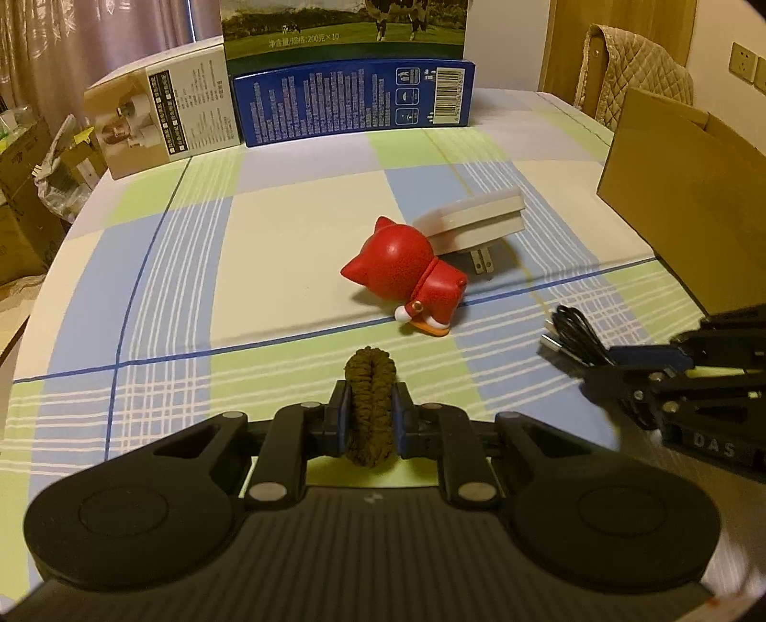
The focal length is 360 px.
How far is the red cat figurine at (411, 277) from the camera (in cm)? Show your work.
Real size ≈ 6.3 cm
Endpoints: (366, 241), (453, 312)
Apparent size = sqrt((453 - 366)^2 + (312 - 241)^2) = 112 px
Depth = focal length * real size / apparent size = 360 * 6.3 / 112 = 20.2 cm
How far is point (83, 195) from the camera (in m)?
0.658
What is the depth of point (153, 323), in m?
0.206
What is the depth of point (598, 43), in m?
0.436
